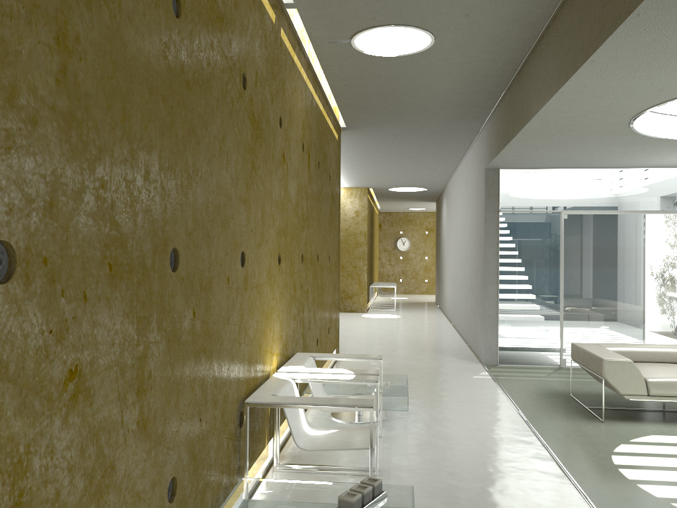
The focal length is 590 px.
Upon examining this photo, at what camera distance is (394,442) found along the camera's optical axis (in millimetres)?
4640

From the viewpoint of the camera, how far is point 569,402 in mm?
5989

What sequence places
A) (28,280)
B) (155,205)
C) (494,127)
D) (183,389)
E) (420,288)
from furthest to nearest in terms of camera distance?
(420,288) → (494,127) → (183,389) → (155,205) → (28,280)

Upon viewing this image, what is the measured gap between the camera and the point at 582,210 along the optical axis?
794cm

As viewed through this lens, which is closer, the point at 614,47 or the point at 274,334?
the point at 614,47

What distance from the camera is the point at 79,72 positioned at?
1609mm

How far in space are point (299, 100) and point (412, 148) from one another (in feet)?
16.7

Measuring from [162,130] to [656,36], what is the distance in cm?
274

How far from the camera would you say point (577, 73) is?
12.8ft

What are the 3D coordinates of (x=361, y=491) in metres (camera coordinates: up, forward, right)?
(-1.10, 2.71, 0.11)

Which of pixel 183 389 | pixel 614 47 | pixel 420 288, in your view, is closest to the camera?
pixel 183 389

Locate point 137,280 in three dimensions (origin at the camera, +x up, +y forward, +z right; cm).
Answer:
(-9, 198, -68)

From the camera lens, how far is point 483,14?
4.42 meters

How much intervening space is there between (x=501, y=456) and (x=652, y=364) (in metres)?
2.41

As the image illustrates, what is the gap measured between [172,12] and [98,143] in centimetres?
81

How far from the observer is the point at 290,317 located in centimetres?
473

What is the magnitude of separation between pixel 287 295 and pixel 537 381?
3837 millimetres

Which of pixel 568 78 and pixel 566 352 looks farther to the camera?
pixel 566 352

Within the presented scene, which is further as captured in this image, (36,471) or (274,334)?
(274,334)

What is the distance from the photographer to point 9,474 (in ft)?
4.38

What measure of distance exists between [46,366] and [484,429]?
4244mm

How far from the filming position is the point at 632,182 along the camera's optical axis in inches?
310

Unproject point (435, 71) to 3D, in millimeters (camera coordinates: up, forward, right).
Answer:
(1796, 5761, 952)
